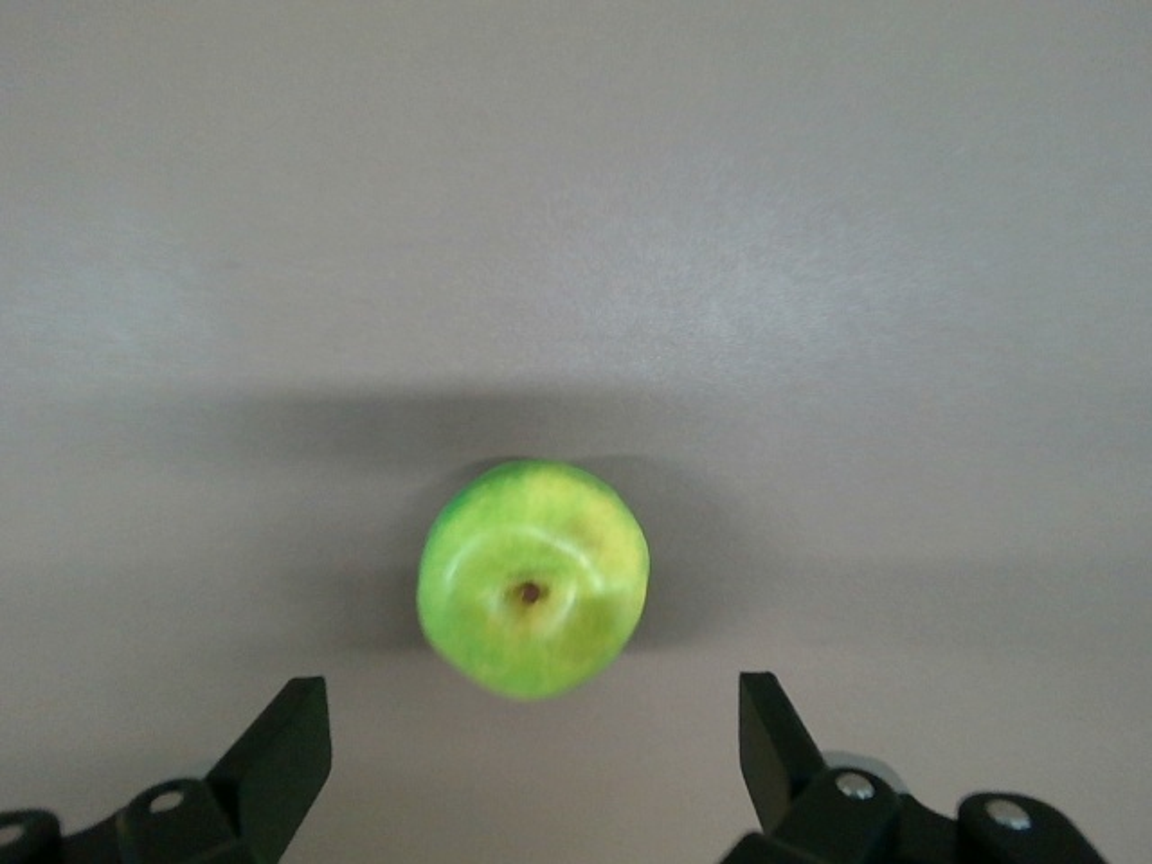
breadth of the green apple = 8.0cm
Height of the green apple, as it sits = 6.0cm
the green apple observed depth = 22.5cm
